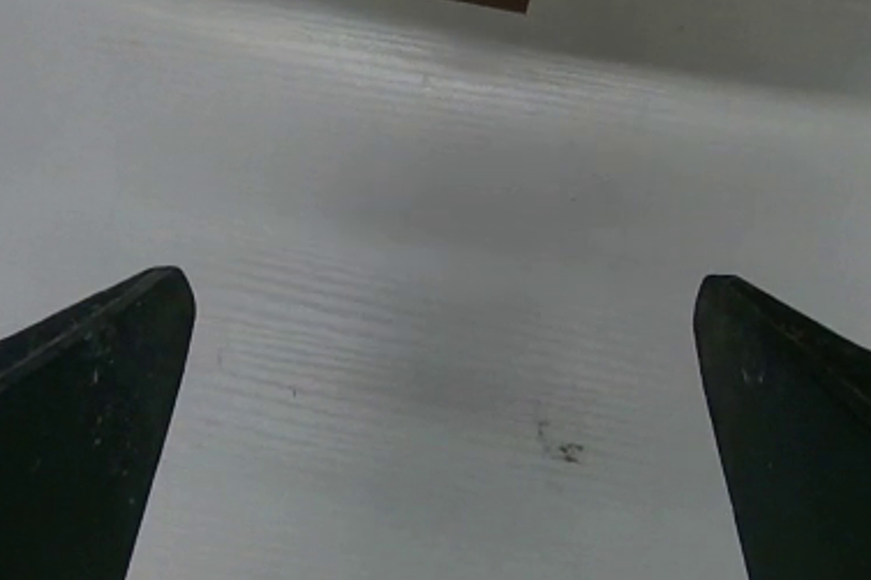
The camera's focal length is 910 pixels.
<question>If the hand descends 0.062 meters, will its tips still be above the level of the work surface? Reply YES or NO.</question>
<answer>YES</answer>
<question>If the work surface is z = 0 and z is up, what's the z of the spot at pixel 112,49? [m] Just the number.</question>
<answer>0.000</answer>
